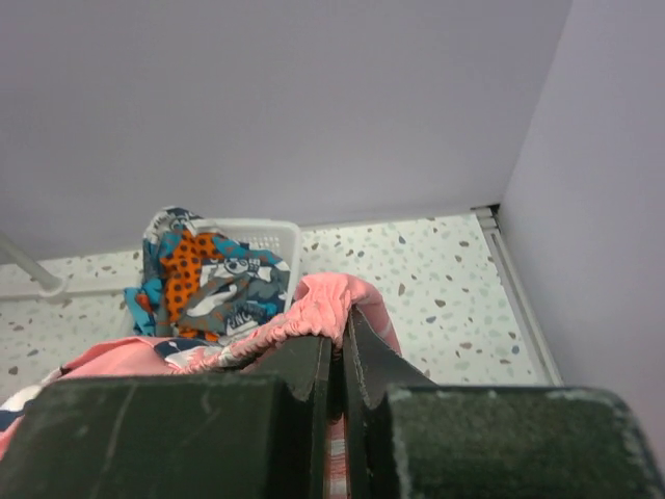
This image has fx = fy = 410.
(1) Distance from camera: which is greater, the spot at (69,45) or the spot at (560,247)?
Solution: spot at (560,247)
(2) Tell me the distance from the viewpoint to the spot at (364,338). Report lengths in cm.
Solution: 10.1
(3) From where this photo was taken, how far away is the spot at (33,350), in cm?
Solution: 73.5
(4) Estimate the true distance between the spot at (165,201) and the spot at (69,45). Report lengths in cm.
Solution: 30.1
